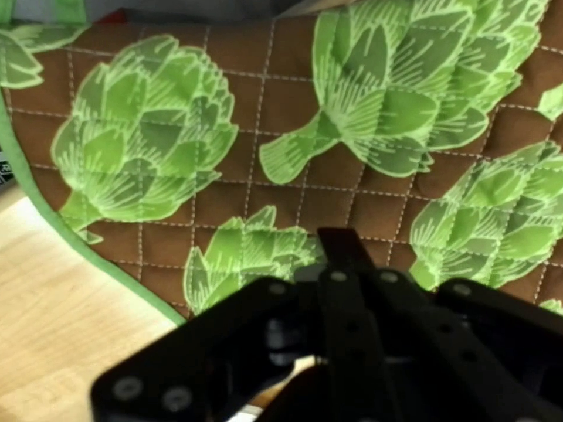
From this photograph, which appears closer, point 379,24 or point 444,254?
point 379,24

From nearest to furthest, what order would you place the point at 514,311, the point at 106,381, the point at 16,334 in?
the point at 106,381 → the point at 514,311 → the point at 16,334

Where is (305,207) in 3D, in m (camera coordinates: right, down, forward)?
(0.010, -0.002, 0.171)

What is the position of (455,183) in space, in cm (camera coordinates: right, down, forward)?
(6.7, -1.1, 17.0)

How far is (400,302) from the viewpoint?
4.49 inches

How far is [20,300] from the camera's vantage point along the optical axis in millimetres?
223

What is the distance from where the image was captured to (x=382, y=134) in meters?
0.158

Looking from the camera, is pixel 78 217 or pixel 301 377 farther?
pixel 78 217

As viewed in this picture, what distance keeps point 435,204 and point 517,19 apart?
0.227 ft

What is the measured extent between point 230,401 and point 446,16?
13.4cm

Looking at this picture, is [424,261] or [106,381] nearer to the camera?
[106,381]

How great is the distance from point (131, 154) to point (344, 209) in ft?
0.279

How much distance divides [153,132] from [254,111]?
3.8 cm

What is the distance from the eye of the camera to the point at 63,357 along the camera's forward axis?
0.244 m

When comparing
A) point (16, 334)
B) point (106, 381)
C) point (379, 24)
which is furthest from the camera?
point (16, 334)

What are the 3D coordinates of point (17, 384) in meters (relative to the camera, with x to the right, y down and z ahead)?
(-0.159, 0.105, 0.252)

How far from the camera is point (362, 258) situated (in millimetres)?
142

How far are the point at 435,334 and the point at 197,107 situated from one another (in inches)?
4.23

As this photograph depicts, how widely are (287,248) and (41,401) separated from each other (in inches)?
7.85

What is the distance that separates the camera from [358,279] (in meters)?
0.129

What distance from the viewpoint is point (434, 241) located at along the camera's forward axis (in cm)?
18.2

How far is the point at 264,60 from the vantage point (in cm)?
15.0

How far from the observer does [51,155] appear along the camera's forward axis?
16.0 centimetres
